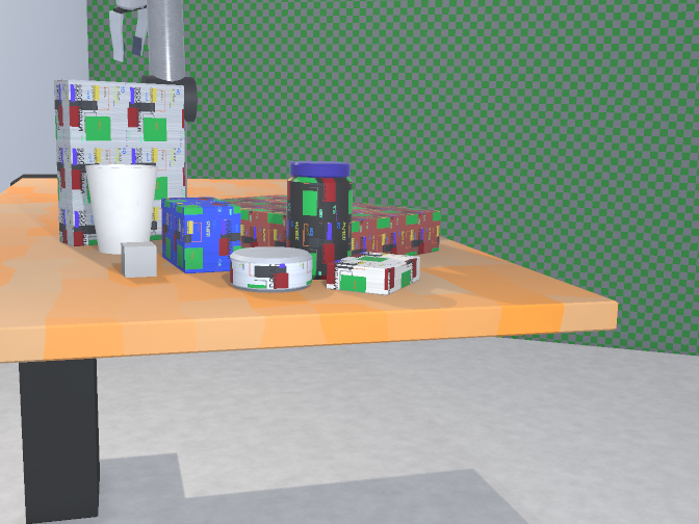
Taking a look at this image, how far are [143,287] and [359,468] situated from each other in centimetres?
200.1

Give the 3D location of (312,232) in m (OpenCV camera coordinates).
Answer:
(-0.039, -0.032, 0.892)

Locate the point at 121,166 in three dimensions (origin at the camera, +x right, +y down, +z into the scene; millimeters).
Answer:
(-299, -125, 1097)

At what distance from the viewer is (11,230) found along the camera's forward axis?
4.069 feet

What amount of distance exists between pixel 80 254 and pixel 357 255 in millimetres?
366

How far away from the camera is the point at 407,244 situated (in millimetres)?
1069

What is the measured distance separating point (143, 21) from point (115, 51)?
9.4cm

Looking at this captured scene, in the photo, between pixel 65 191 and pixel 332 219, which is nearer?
pixel 332 219

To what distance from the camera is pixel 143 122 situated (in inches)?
44.65

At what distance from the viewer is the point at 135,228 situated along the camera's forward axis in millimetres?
1045

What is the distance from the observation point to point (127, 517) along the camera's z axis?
2.365 metres

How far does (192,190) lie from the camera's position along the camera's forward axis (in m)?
1.980

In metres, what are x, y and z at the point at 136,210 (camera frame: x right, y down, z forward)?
(-0.264, -0.064, 1.040)

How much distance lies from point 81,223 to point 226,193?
82.8 cm

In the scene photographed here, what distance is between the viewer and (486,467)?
2748 mm

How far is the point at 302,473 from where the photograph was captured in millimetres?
2675

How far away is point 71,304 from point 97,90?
0.422 m

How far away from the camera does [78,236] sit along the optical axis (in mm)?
1100

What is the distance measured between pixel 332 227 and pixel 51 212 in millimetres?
771

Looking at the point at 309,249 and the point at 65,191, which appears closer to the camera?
the point at 309,249
